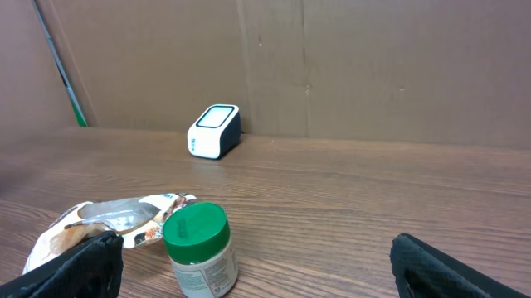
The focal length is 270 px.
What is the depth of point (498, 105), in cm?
48.8
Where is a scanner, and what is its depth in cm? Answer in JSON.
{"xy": [214, 131], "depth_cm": 58.0}
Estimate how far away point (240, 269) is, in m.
0.317
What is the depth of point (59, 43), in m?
0.884
